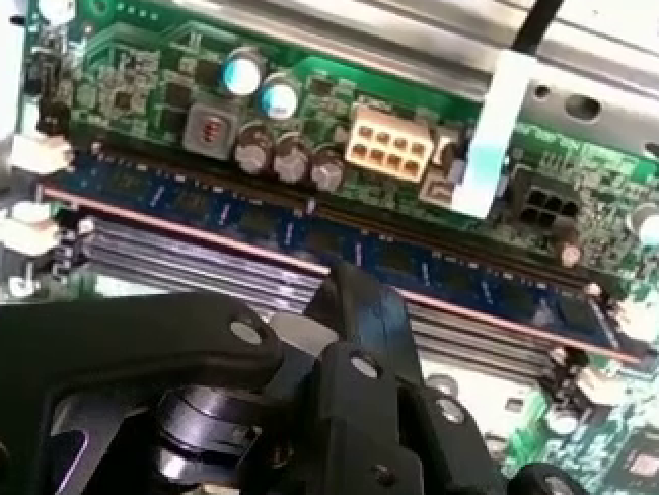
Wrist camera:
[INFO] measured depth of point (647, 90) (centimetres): 20
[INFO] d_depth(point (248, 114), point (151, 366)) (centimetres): 10
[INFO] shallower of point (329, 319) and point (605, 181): point (329, 319)
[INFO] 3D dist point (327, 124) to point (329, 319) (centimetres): 6
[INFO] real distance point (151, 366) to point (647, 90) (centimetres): 16
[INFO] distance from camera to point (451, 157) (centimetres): 18
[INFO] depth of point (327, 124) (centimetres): 19
